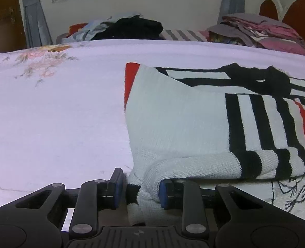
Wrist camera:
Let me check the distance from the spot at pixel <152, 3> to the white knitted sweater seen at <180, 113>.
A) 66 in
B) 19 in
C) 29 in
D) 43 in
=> A) 66 in
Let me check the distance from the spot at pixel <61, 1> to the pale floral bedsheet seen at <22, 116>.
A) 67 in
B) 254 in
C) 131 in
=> A) 67 in
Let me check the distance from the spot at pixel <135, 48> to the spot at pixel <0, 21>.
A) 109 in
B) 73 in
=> B) 73 in
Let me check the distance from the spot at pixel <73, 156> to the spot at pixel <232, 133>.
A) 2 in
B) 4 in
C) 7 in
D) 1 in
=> C) 7 in
